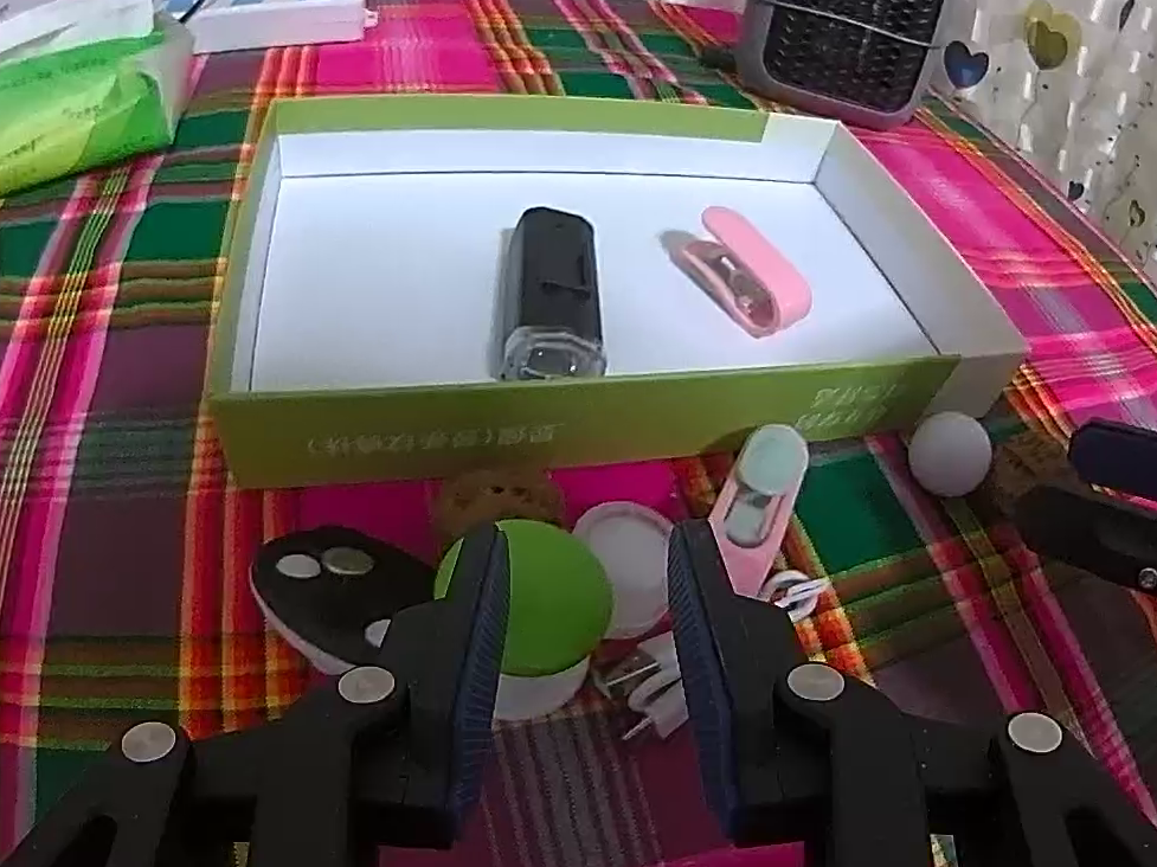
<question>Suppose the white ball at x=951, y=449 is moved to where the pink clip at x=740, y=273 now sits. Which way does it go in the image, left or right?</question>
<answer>left</answer>
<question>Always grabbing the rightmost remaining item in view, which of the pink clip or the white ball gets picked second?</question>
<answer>the pink clip</answer>
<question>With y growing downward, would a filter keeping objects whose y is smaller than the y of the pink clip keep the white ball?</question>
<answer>no</answer>
